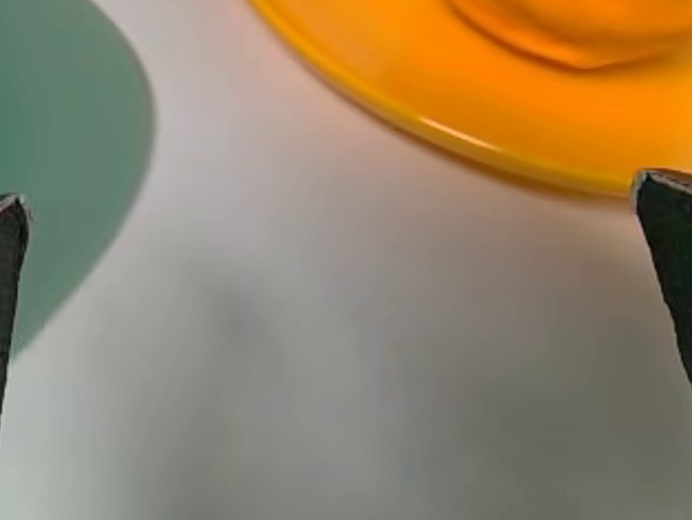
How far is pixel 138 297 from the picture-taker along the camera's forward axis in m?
0.168

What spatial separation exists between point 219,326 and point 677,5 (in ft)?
0.376

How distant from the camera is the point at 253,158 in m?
0.191

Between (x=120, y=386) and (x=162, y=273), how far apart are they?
0.083 feet

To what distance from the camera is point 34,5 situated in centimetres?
20.7

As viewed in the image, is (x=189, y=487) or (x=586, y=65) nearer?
(x=189, y=487)

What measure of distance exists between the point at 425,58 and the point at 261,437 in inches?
3.88

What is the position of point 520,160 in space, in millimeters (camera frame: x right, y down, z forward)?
(35, -20, 179)

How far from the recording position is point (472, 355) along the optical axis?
17.0cm

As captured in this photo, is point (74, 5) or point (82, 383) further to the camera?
point (74, 5)

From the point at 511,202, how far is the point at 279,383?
0.213 feet

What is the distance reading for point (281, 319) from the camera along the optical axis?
170 mm

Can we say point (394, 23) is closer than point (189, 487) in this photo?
No

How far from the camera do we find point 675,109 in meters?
0.205

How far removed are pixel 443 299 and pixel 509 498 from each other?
0.131 ft

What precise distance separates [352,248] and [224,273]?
0.088 ft

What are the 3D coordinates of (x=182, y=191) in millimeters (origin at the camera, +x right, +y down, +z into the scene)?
(-35, -15, 184)

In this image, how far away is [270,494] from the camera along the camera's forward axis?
0.151 m

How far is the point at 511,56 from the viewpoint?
8.17 inches

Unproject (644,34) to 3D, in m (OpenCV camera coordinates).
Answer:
(0.063, -0.048, 0.189)

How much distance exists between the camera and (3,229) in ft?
0.294
